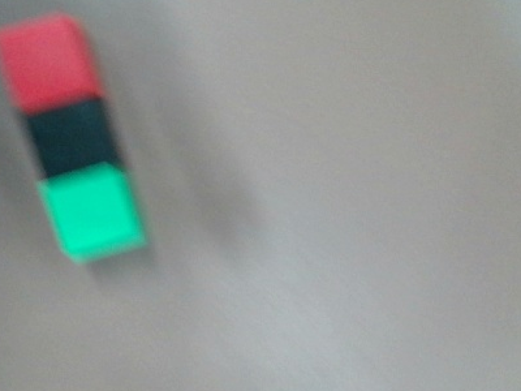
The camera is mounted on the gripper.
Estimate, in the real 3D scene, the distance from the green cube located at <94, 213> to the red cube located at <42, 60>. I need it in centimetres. approx. 6.9 cm
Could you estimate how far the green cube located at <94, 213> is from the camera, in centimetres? approx. 22.8 cm
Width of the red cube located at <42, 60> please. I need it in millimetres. approx. 40 mm
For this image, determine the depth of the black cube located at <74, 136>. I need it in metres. approx. 0.224 m
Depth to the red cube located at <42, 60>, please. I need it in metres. approx. 0.218 m
